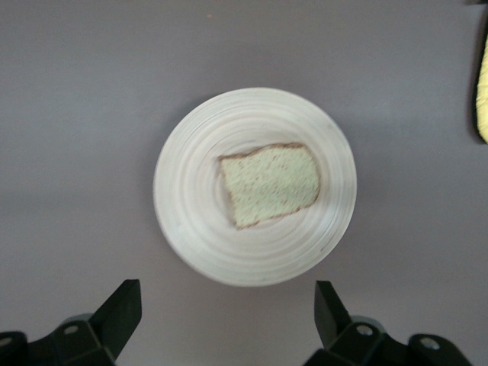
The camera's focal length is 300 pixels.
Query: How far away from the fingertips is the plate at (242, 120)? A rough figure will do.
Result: I estimate 12 in.
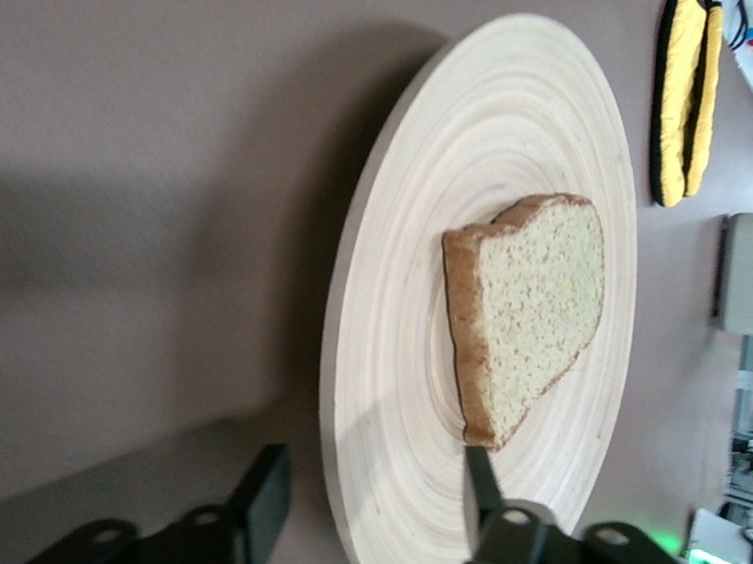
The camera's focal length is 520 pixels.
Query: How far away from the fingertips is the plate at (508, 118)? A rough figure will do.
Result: I estimate 7 in.
